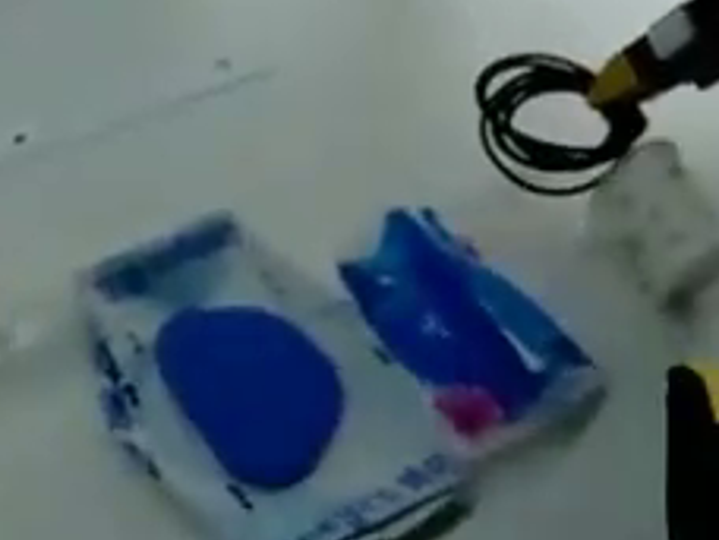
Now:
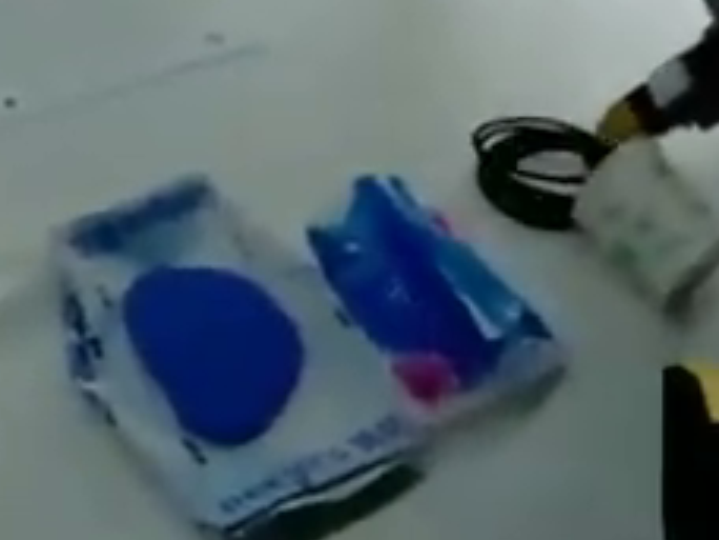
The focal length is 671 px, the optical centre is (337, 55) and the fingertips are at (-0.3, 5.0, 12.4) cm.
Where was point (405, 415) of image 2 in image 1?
[450, 450]
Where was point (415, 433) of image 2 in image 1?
[460, 468]
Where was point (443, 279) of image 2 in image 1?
[483, 312]
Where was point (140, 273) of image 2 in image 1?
[170, 315]
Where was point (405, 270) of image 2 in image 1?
[439, 302]
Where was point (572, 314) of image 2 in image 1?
[603, 334]
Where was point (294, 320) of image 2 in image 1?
[332, 359]
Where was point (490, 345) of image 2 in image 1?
[534, 378]
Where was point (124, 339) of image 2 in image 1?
[159, 384]
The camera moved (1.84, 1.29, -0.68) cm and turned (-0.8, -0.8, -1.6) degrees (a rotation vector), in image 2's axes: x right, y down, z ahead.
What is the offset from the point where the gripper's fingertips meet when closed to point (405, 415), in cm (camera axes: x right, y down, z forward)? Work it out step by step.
In image 1: (450, 450)
Lens distortion: too large to triangulate
Depth ≈ 26.8 cm
Right of the camera ≈ 3.0 cm
Down from the camera ≈ 16.1 cm
Offset = (right, down, depth) - fingertips = (3.0, 16.1, 26.8) - (-0.3, 5.0, 12.4) = (3.3, 11.1, 14.4) cm
Between the fingers? no
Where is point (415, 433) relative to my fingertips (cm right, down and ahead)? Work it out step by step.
In image 1: (460, 468)
Lens distortion: too large to triangulate
Depth ≈ 26.3 cm
Right of the camera ≈ 3.4 cm
Down from the camera ≈ 16.8 cm
Offset = (right, down, depth) - fingertips = (3.4, 16.8, 26.3) - (-0.3, 5.0, 12.4) = (3.7, 11.8, 13.9) cm
Between the fingers? no
